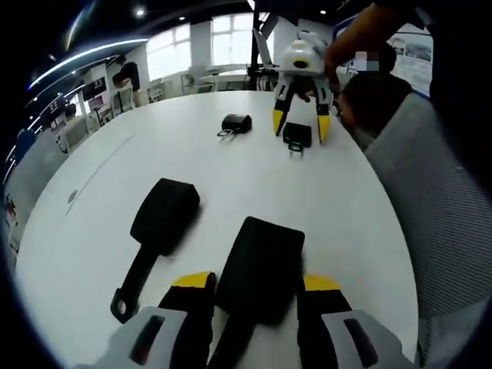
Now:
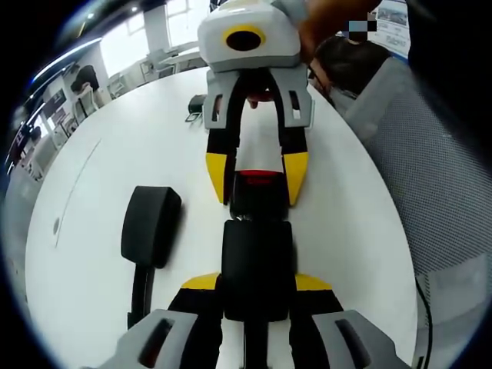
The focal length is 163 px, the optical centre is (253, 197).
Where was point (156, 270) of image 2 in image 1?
[159, 257]
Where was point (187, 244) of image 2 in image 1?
[196, 240]
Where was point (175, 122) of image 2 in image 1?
[207, 134]
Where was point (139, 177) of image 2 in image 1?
[165, 172]
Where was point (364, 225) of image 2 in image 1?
[370, 252]
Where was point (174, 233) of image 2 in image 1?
[186, 228]
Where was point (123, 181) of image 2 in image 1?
[148, 174]
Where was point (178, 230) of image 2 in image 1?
[191, 226]
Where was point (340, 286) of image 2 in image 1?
hidden
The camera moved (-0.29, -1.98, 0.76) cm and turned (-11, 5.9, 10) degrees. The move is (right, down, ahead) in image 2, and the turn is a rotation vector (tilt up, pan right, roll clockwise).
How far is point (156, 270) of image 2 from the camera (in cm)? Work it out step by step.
In image 1: (159, 257)
Lens distortion: too large to triangulate
Depth ≈ 12.1 cm
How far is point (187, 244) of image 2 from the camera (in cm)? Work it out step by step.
In image 1: (196, 240)
Lens distortion: too large to triangulate
Depth ≈ 13.5 cm
